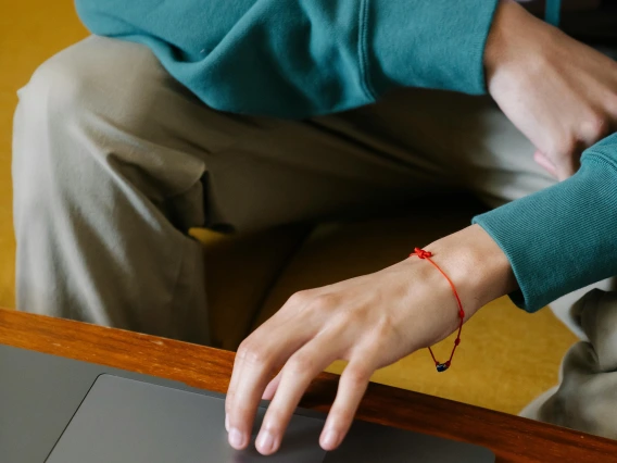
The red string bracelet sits 754 millimetres from the camera.
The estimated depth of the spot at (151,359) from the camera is 777 millimetres.
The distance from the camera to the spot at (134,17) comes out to 935 millimetres.
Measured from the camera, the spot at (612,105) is 875 millimetres away.
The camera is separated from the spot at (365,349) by 717 millimetres.
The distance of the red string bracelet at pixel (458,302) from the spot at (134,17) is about 380 millimetres.
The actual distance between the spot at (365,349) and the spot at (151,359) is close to 158 millimetres.
